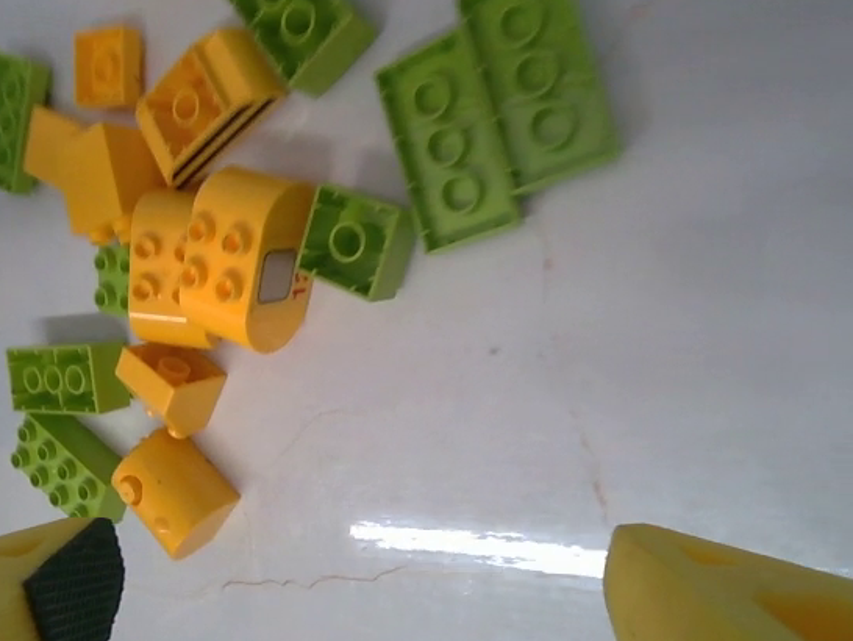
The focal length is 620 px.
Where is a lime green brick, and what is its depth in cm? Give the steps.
Pixel: (67, 463)
Edges: (22, 424), (123, 513)
Apparent span = √((123 − 22)² + (513 − 424)²) = 135 px
Physical span ≈ 6.6 cm
Distance from the camera = focal length × physical span / apparent span = 620 × 6.6 / 135 = 30.3 cm
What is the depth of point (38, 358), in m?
0.296
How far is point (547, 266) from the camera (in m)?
0.194
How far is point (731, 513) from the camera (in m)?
0.177
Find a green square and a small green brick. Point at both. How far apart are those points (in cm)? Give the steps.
Green square: at (360, 239), depth ≈ 21.0 cm
Small green brick: at (19, 80), depth ≈ 29.2 cm
Gap across the image ≈ 18.5 cm
Depth gap = 29.2 − 21.0 = 8.2 cm
Straight-line distance = √(gap across the image² + depth gap²) = √(18.5² + 8.2²) = 20.2 cm
